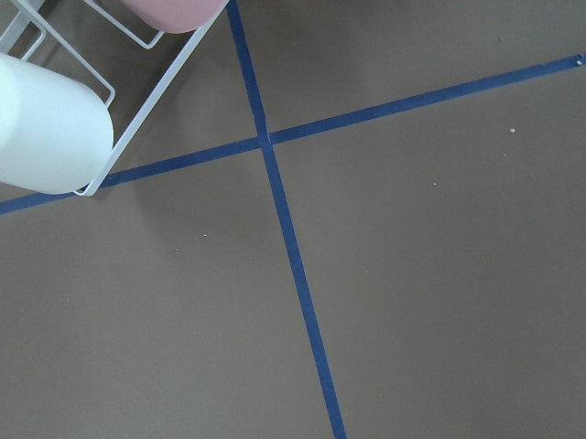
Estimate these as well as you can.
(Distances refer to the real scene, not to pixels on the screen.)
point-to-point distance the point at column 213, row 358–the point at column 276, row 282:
83 millimetres
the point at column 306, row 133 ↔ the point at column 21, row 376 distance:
316 millimetres
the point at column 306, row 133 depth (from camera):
352 millimetres
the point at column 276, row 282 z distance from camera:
353 millimetres
